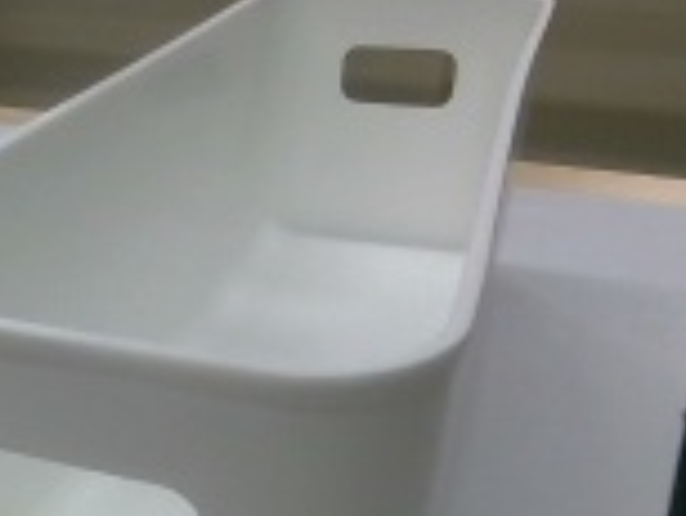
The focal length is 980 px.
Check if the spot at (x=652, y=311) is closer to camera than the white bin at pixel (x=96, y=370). no
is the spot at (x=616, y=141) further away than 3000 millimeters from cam no
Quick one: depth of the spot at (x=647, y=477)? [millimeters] 278 millimeters
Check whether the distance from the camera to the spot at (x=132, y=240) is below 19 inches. yes
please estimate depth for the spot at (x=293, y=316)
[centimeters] 34.2 centimeters
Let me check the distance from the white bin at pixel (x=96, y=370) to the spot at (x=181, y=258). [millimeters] 187 millimeters
